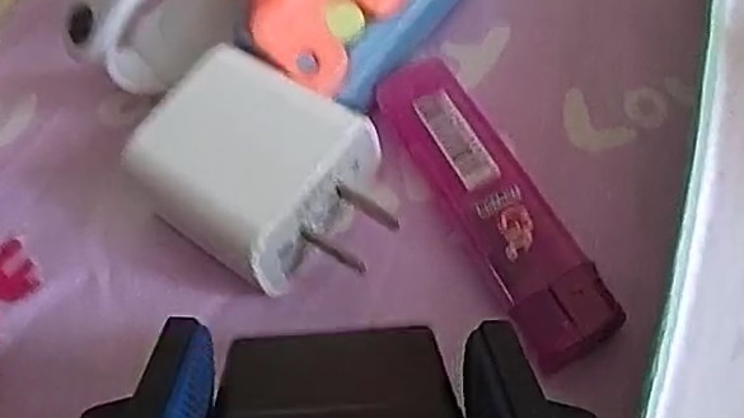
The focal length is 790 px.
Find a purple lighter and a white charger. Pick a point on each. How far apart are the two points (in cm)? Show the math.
Purple lighter: at (558, 301), depth ~ 14.7 cm
White charger: at (241, 158), depth ~ 16.5 cm
Difference across the image ~ 6.9 cm
Depth difference = 16.5 - 14.7 = 1.8 cm
Straight-line distance = sqrt(difference across the image**2 + depth difference**2) = sqrt(6.9**2 + 1.8**2) = 7.1 cm
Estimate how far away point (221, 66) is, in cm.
17.8
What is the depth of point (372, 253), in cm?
17.1
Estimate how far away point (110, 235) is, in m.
0.185
